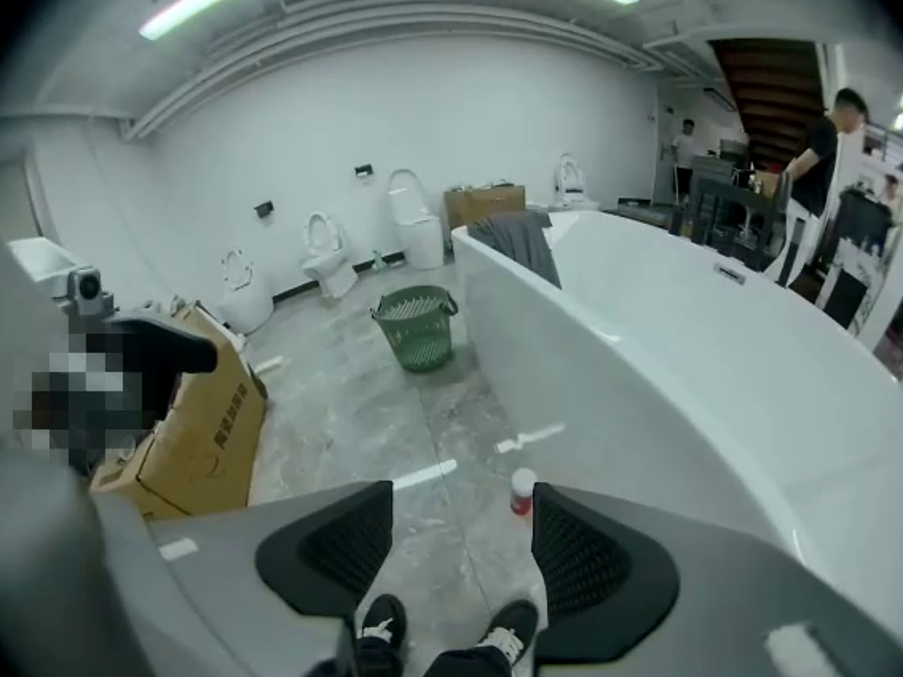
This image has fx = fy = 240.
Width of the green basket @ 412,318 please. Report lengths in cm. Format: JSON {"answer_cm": 33.1}
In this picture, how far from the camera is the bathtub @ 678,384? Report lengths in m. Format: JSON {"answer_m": 0.199}
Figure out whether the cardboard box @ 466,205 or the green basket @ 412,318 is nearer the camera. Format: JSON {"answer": "green basket"}
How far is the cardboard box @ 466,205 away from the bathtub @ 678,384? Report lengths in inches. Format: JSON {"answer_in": 90.0}
